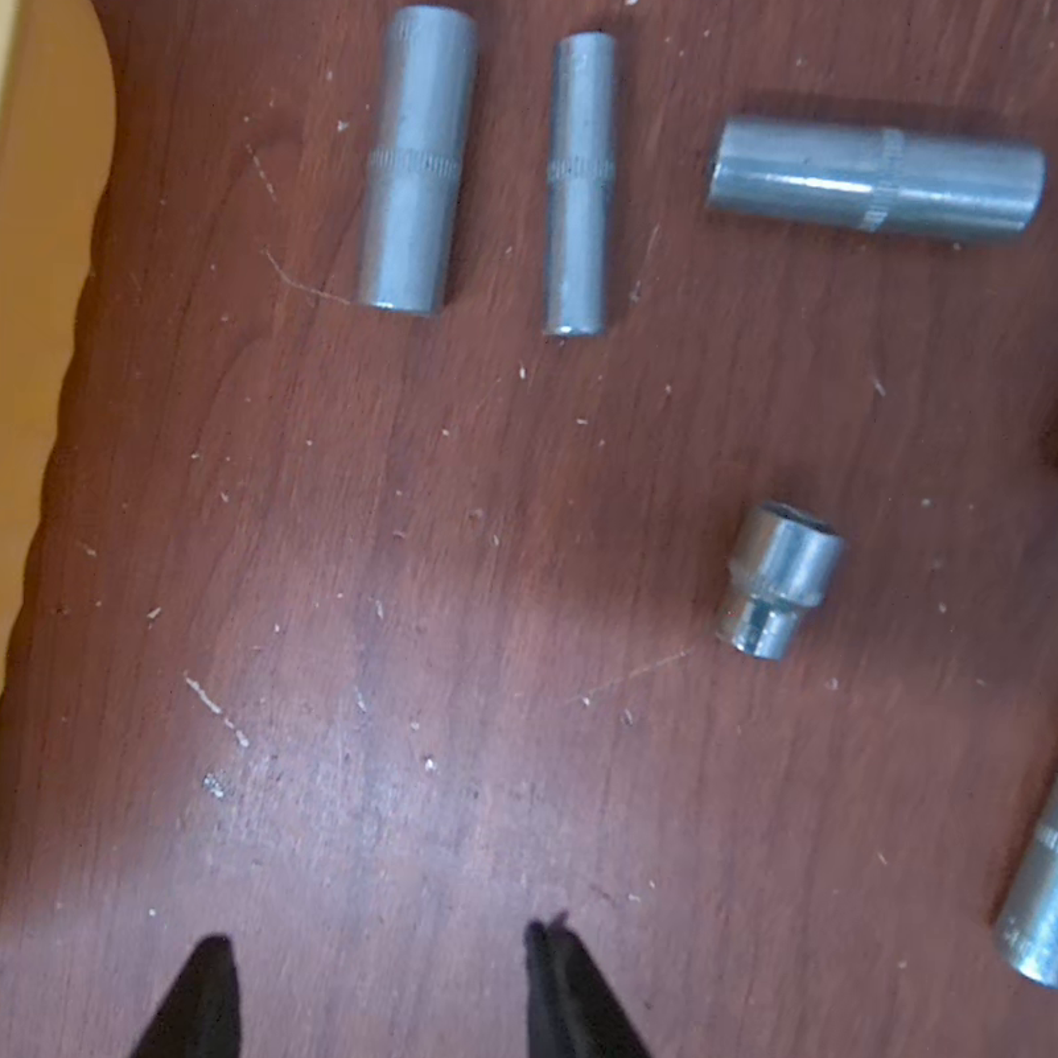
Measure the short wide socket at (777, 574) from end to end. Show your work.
Real size ≈ 2.4 cm
Edge pixels: (745, 653), (803, 513)
Apparent size = √((803 - 745)² + (653 - 513)²) = 152 px
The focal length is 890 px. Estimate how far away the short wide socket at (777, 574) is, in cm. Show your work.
Distance = focal length · real size / apparent size = 890 · 2.4 / 152 = 14.1 cm
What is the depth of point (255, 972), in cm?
18.6
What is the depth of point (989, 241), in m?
0.141
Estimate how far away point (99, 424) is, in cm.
18.2
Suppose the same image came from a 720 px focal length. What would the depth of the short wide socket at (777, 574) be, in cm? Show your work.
Distance = focal length · real size / apparent size = 720 · 2.4 / 152 = 11.4 cm
